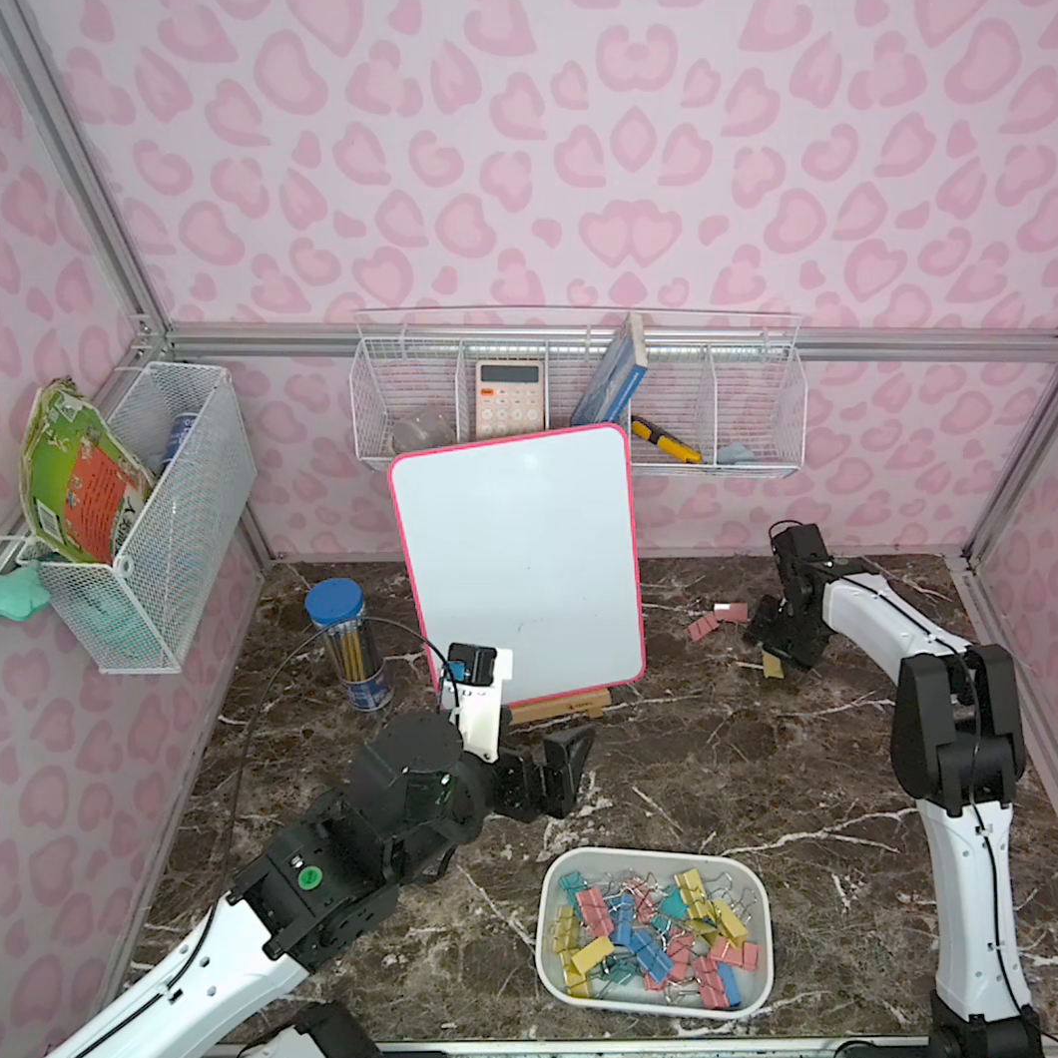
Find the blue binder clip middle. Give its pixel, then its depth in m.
(649, 953), 0.789 m
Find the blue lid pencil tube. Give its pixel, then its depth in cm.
(337, 606), 90.7 cm
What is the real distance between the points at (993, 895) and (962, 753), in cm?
12.7
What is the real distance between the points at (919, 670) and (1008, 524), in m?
0.72
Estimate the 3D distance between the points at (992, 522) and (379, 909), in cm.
112.3
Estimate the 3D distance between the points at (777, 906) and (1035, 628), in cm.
62.7
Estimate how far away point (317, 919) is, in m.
0.47
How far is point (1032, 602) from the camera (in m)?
1.15
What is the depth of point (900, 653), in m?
0.68
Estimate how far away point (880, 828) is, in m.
0.93
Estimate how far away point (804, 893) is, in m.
0.88
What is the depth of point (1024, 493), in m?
1.14
